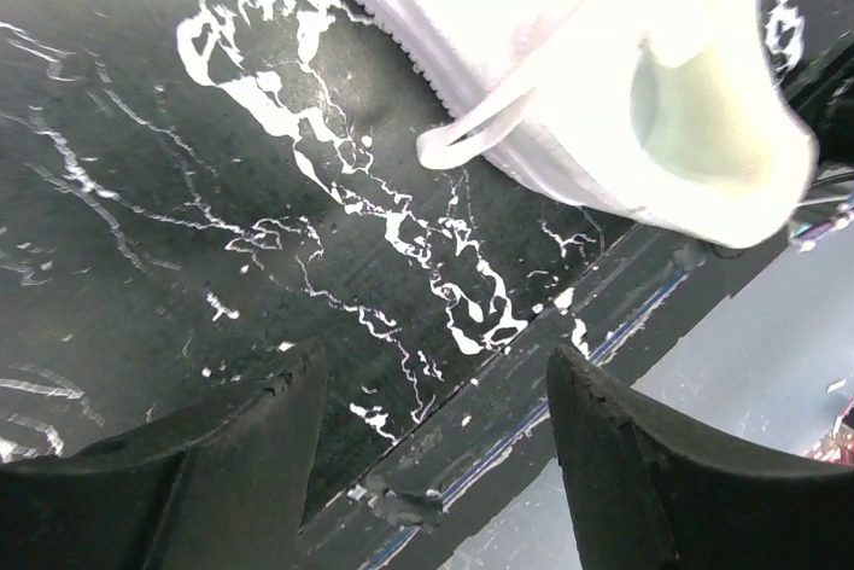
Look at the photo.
Robot, is the white sneaker under 0.07 meters from your finger tips? Return a boolean.

false

